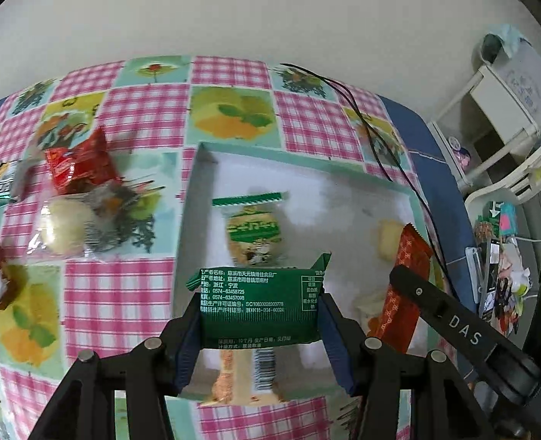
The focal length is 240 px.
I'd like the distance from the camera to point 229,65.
32.5 centimeters
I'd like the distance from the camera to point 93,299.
15.9 centimeters
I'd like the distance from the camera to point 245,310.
9.8 centimeters
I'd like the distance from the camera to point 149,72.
27.7 centimeters
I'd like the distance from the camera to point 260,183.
25.2 centimeters
